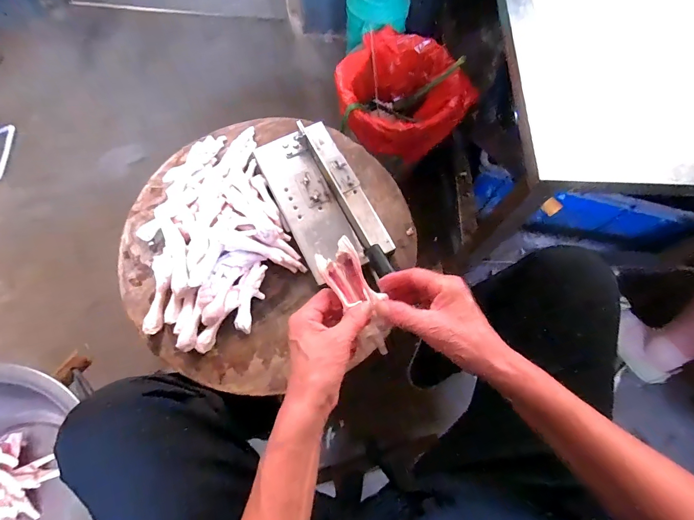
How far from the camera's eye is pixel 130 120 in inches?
41.29

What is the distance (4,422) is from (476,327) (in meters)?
0.668

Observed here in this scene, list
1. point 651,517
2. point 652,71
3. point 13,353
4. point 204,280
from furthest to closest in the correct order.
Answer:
point 13,353 → point 652,71 → point 204,280 → point 651,517

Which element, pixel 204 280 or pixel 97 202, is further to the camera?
pixel 97 202

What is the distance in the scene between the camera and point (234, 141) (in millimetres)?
597

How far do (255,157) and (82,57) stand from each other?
954mm

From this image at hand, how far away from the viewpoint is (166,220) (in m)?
0.543

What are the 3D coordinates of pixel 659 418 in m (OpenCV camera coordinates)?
(0.699, 0.355, 0.786)

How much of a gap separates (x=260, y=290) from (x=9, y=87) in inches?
45.36

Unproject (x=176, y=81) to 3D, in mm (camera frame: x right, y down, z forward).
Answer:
(-527, -550, 1082)

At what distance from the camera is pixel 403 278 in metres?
0.366

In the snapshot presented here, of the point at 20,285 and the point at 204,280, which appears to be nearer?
the point at 204,280

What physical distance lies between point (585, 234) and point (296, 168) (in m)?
0.727

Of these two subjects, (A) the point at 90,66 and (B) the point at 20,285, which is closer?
(B) the point at 20,285

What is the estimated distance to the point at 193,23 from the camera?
1.078 metres

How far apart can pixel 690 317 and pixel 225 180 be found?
36.85 inches

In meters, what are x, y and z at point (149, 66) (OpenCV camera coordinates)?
(-0.605, -0.593, 1.077)

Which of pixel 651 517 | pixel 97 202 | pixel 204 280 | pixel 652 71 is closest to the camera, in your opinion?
pixel 651 517

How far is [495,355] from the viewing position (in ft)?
1.023

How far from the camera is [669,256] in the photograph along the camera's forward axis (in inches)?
28.27

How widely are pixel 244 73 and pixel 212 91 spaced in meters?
0.113

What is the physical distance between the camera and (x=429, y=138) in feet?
2.528

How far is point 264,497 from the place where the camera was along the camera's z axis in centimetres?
28.0
